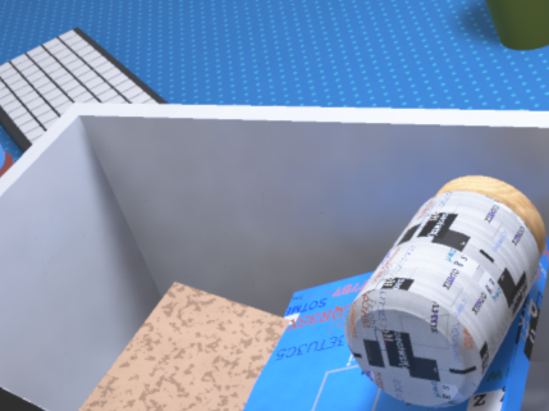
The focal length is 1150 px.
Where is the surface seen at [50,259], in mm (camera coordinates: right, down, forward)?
(-137, 33, 705)

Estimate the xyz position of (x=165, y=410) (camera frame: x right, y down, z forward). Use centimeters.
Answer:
(-5.7, 10.8, 61.4)

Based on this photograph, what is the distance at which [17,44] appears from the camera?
4.194 feet

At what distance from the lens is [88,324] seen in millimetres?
740

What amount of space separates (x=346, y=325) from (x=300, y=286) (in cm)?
22.4

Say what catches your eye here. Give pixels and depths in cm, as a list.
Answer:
- jar [447, 292]: 47.8 cm

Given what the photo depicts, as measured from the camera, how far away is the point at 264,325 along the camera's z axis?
0.651 metres

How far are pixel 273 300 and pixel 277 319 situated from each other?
9.5 centimetres

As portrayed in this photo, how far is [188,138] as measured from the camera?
26.98 inches

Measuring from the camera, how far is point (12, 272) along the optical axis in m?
0.677

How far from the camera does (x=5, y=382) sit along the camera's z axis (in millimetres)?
679

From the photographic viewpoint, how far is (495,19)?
951 mm

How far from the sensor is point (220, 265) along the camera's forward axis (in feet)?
2.461
